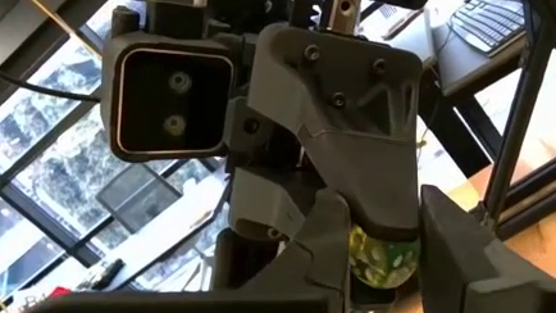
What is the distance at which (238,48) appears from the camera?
184mm

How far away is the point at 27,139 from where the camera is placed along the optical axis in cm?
348.8

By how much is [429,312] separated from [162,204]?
3.565m

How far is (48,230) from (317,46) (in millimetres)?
4068

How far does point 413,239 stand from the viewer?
0.271 ft

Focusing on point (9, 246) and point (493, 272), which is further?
point (9, 246)

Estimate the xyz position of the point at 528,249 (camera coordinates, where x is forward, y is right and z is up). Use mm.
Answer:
(528, 338, -127)

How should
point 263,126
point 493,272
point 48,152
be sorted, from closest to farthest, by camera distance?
point 493,272, point 263,126, point 48,152

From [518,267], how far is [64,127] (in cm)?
376.9

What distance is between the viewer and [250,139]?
17.9cm

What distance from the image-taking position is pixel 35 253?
3.764 meters

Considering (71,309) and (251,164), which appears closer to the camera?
(71,309)

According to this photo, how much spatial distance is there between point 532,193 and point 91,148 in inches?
134.19

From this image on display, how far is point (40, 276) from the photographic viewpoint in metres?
3.821

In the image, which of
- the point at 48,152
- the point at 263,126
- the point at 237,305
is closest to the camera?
the point at 237,305

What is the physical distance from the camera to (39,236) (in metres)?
3.708

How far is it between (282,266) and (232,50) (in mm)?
134

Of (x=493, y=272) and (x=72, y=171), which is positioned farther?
(x=72, y=171)

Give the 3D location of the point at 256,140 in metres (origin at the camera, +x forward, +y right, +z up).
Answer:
(0.178, -0.008, 0.007)

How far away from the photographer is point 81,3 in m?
2.703

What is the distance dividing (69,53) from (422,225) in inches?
125.79

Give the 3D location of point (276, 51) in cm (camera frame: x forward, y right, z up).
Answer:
(14.6, 0.0, 3.7)

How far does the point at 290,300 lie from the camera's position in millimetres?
37
